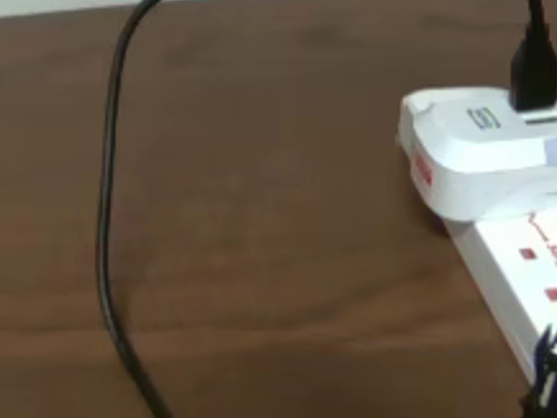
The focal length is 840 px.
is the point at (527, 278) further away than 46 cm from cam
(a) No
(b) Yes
a

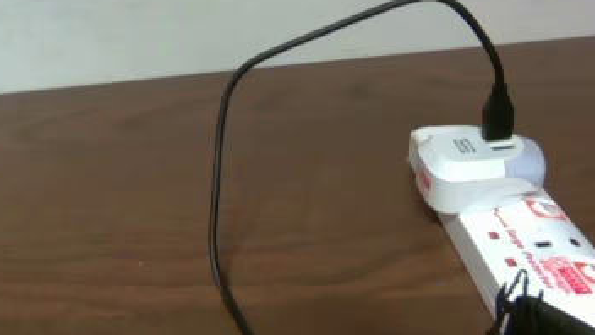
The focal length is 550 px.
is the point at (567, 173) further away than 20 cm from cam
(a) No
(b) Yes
b

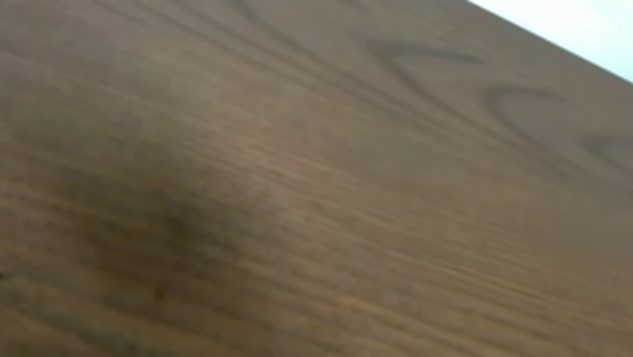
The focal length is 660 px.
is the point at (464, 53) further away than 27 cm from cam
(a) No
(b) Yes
b

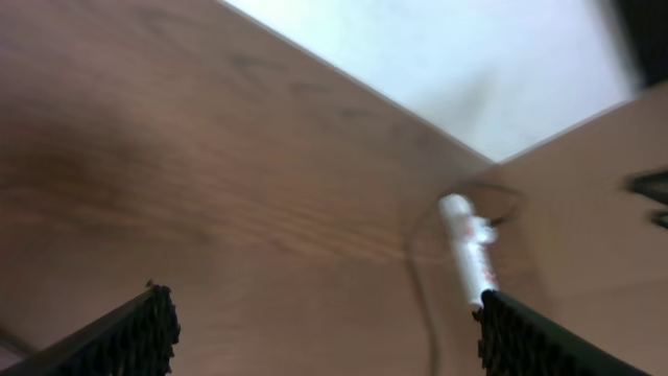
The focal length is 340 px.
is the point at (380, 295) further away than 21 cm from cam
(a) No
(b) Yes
b

